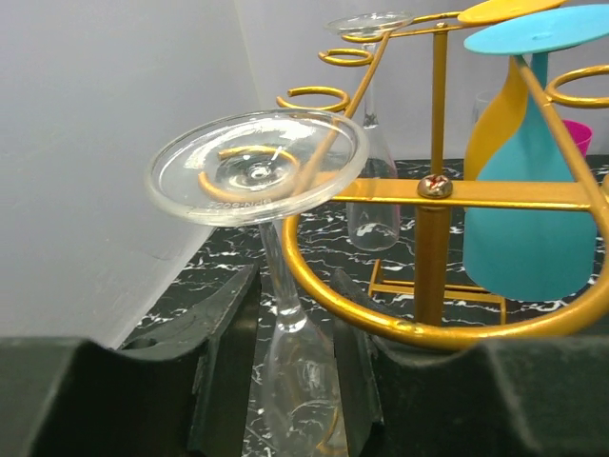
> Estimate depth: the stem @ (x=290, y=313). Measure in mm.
Roughly 141 millimetres.
